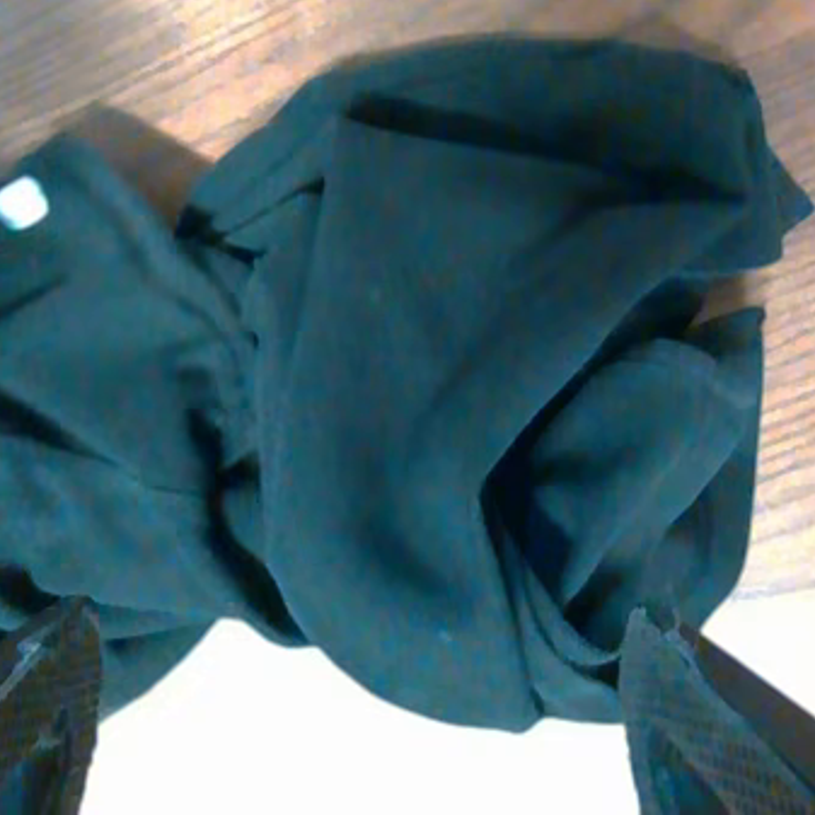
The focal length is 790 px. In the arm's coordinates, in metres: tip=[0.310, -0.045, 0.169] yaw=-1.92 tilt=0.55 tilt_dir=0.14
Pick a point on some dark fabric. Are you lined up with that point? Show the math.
Dark fabric: pixel (351, 417)
Spot straight below the gripper: (489, 530)
Error right in the picture ~ -0.039 m
Error up in the picture ~ 0.031 m
Picture right, in the arm's axes = (cos(yaw), sin(yaw)) = (cos(-1.92), sin(-1.92)) = (-0.342, -0.940)
Picture up, in the arm's axes = (-sin(yaw), cos(yaw)) = (0.940, -0.342)
Move = error right * picture right + error up * picture up = -0.039 * (-0.342, -0.940) + 0.031 * (0.940, -0.342) = (0.042, 0.026) m
Goal = tip + move = (0.310, -0.045) + (0.042, 0.026) = (0.352, -0.019) m
Distance to move = sqrt(0.042**2 + 0.026**2) = 0.049 m
Lined up (within 0.02 m)? 0.049 >= 0.02, so no
